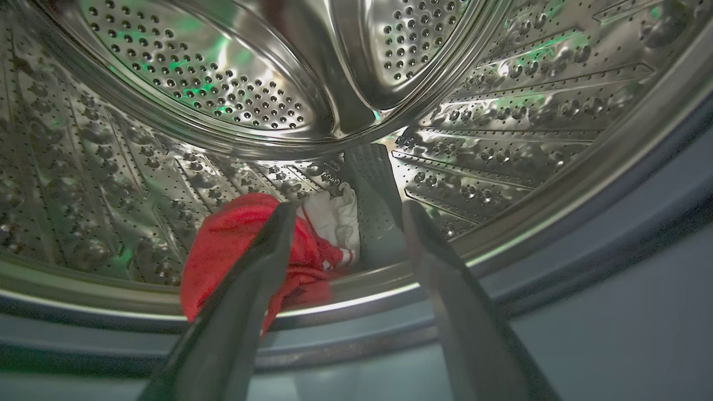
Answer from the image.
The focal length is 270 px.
> Along the camera's depth axis, how much farther is pixel (376, 86) than pixel (397, 278)?
1. 30.2 inches
2. 8.7 inches
3. 4.7 inches
4. 16.2 inches
2. 8.7 inches
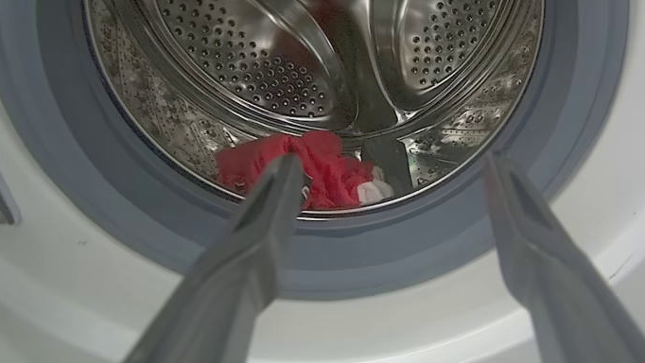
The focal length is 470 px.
> Along the camera's depth axis, how much farther is the steel drum at (244, 29) than pixel (339, 233)?
1. 9.8 inches
2. 18.3 inches
1. 9.8 inches
